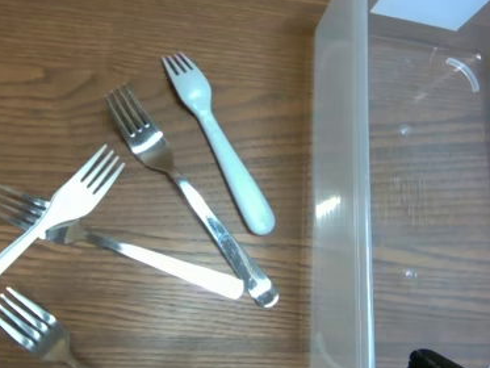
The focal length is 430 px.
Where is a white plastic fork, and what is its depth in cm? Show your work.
Position in the image: (189, 80)
Edges: (175, 54), (269, 232)
Apparent size = √((269 - 175)² + (232 - 54)²) = 201 px
Real size ≈ 15.8 cm
Distance = focal length · real size / apparent size = 430 · 15.8 / 201 = 33.8 cm
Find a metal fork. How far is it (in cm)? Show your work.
Position in the image: (139, 130)
Edges: (112, 92), (266, 306)
Apparent size = √((266 - 112)² + (306 - 92)²) = 264 px
Real size ≈ 19.7 cm
Distance = focal length · real size / apparent size = 430 · 19.7 / 264 = 32.1 cm
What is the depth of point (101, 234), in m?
0.30
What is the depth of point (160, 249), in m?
0.30
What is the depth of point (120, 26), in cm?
34.2
